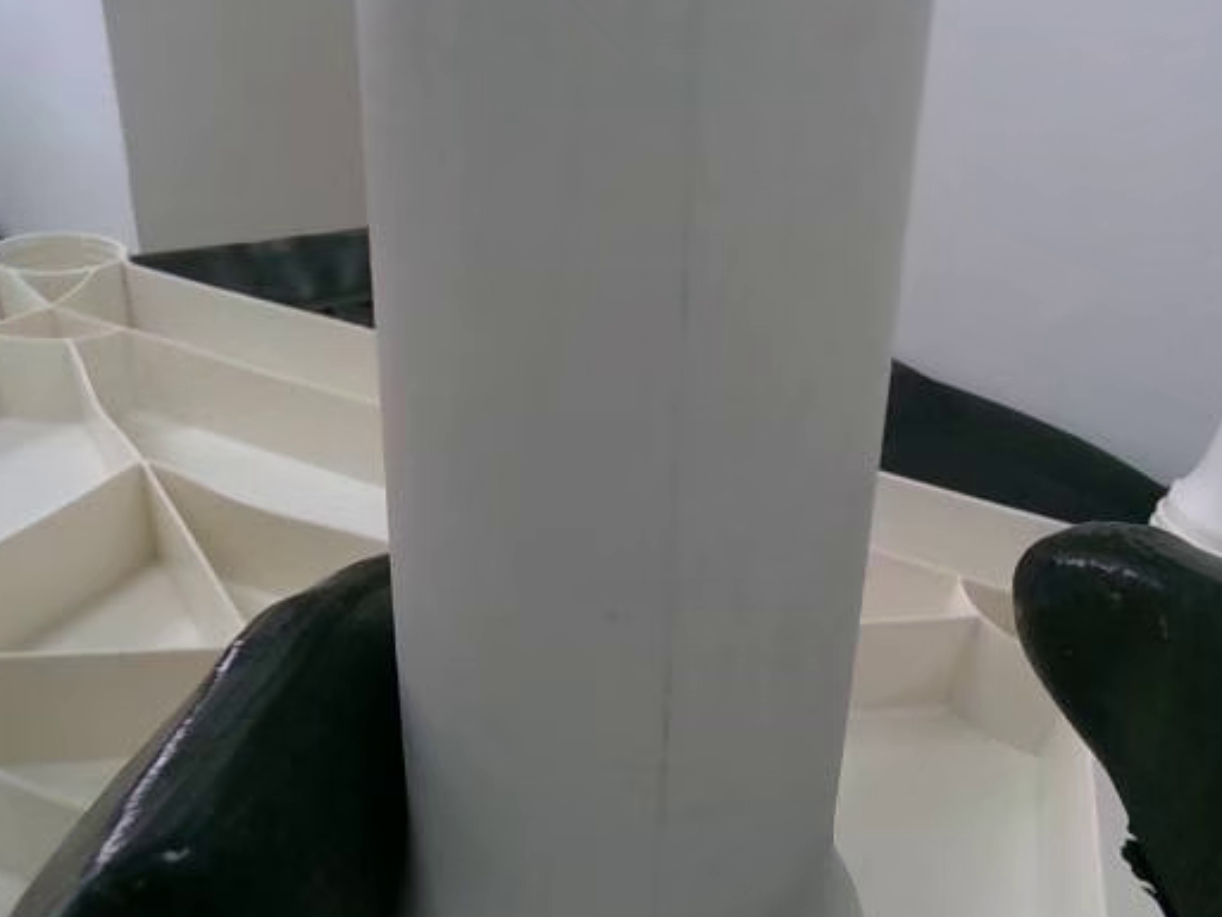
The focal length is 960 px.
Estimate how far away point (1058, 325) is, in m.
0.427
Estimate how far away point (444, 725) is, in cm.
6.8
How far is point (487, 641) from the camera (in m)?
0.065
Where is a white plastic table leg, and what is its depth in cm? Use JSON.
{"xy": [641, 122], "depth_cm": 5.4}
